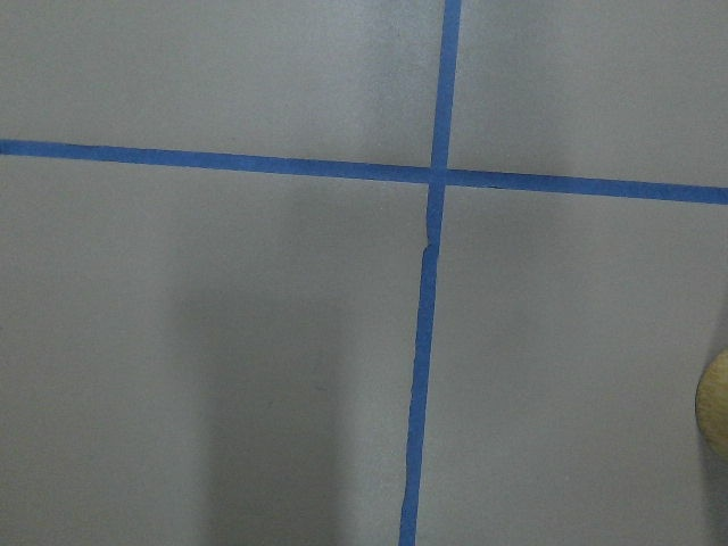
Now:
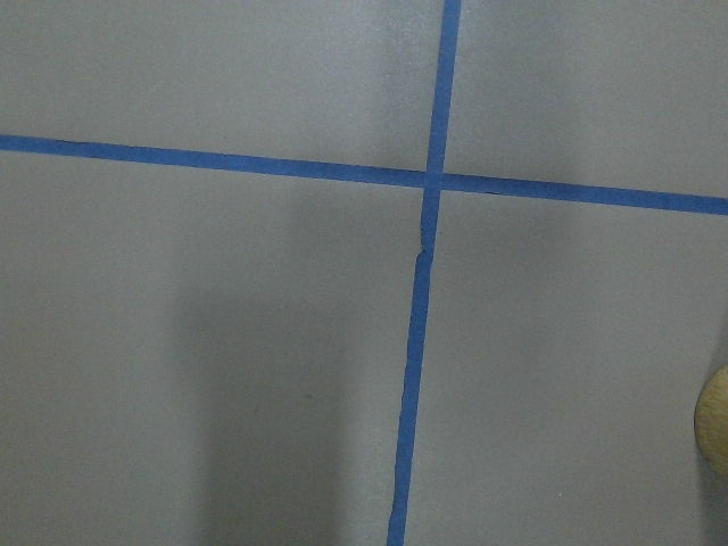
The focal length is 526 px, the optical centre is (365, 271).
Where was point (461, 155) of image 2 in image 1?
[464, 150]
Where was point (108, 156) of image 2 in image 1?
[119, 159]
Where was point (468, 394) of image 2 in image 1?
[475, 383]
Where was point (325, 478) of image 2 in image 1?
[339, 467]
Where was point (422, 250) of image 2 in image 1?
[428, 244]
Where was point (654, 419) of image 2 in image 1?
[656, 403]
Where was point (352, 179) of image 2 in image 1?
[358, 176]
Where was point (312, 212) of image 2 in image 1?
[320, 209]
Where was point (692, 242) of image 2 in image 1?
[690, 231]
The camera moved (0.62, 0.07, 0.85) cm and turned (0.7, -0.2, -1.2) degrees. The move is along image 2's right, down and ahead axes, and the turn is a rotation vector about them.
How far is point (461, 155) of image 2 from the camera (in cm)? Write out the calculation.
In image 1: (464, 150)
Lens distortion: small
Corrected for the turn = (464, 150) rotated by (-0.7, 0.2, 1.2) degrees = (468, 159)
Parallax in x = 468 - 461 = 7 px, too small to triangulate
Depth by eye ~ 31.8 cm
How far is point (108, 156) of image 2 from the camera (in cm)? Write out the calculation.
In image 1: (119, 159)
Lens distortion: small
Corrected for the turn = (119, 159) rotated by (-0.7, 0.2, 1.2) degrees = (124, 161)
Parallax in x = 124 - 108 = 16 px
Pixels from centre = 124 - 365 = -241 px
Depth = (focal length * move right - pixels from centre * move ahead) / parallax = (526 * 0.62 - (-241) * 0.85) / 16 = (326.12 - (-204.85)) / 16 = 530.97 / 16 = 33.2 cm
